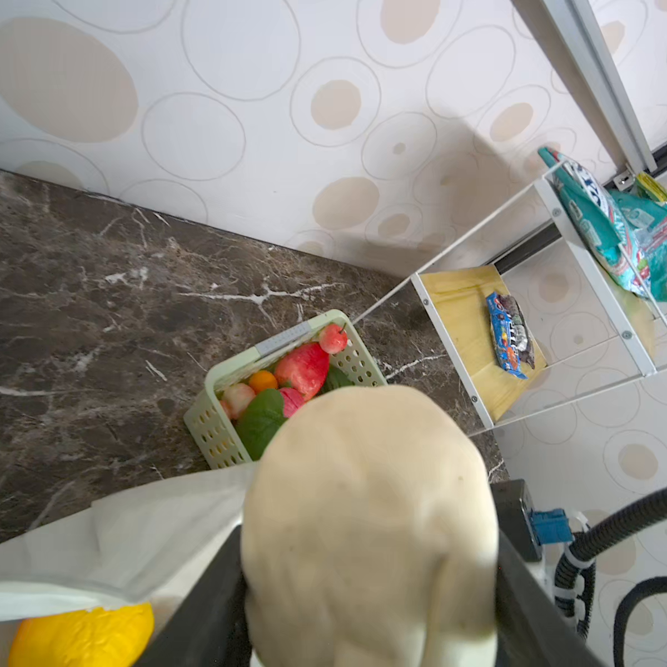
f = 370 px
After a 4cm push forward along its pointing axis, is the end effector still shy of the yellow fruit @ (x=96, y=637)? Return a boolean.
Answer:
true
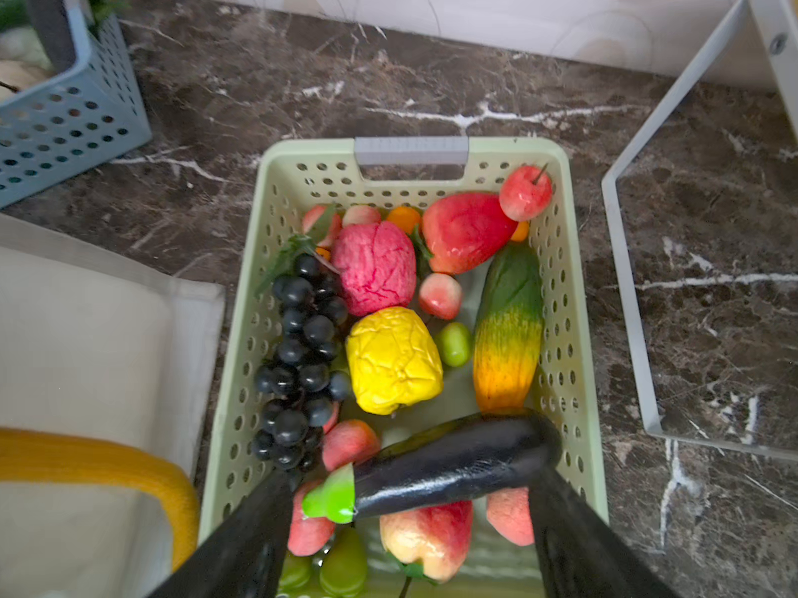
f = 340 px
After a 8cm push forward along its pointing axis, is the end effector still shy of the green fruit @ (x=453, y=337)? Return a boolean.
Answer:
true
